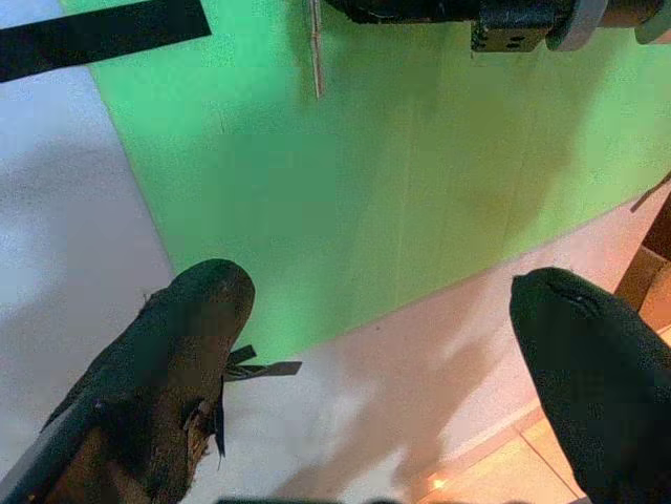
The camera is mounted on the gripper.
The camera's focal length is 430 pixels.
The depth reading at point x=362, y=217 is 30.0 cm.
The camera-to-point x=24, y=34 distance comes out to 15.9 cm.
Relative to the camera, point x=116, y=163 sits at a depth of 20.1 cm.
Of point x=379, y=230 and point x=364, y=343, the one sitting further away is point x=364, y=343.
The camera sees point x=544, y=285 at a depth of 8.9 cm.
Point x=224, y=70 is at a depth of 20.1 cm.
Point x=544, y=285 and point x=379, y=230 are 22.9 cm apart.
